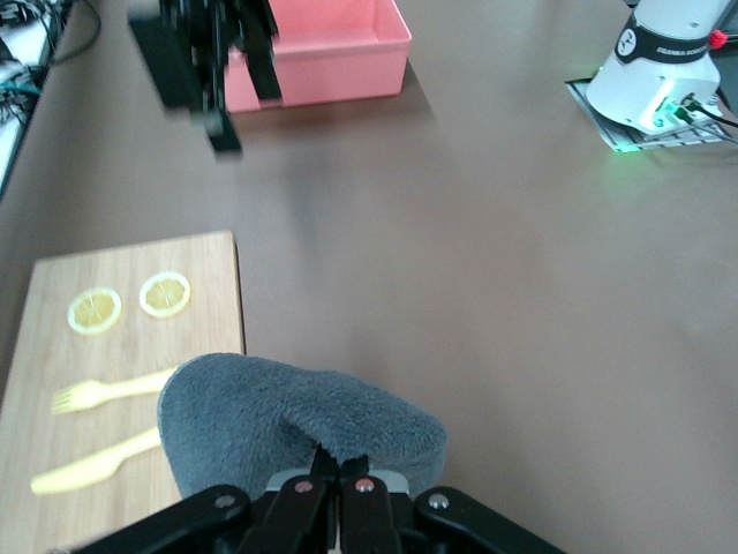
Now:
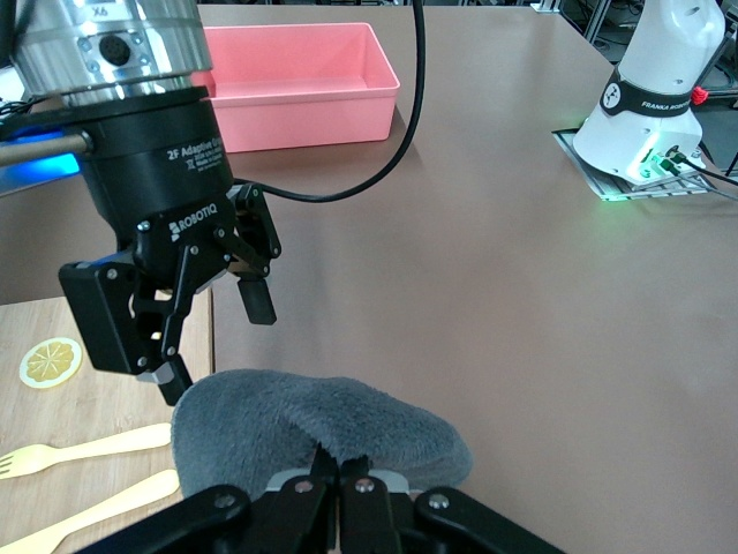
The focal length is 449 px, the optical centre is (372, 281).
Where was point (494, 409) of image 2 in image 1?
[503, 349]
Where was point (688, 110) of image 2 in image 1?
[706, 55]
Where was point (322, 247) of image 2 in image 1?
[339, 201]
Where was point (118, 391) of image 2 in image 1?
[157, 336]
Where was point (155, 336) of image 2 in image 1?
moved
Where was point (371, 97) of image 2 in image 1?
[383, 50]
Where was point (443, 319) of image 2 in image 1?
[456, 267]
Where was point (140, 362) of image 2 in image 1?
moved
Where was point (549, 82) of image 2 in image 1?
[564, 30]
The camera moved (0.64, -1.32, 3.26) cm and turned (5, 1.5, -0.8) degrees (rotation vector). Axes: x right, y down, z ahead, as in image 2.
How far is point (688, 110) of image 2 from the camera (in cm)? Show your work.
Same point in image 1: (706, 55)
Lens distortion: small
Corrected for the turn = (706, 55) rotated by (-5, -1.5, 0.8) degrees = (679, 110)
Shift in x = 679 - 688 = -9 px, too small to triangulate
Depth ≈ 74.2 cm
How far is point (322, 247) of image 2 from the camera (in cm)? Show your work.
Same point in image 1: (339, 201)
Lens distortion: small
Corrected for the turn = (339, 201) rotated by (-5, -1.5, 0.8) degrees = (328, 240)
Shift in y = 240 - 247 = -7 px, too small to triangulate
Depth ≈ 64.9 cm
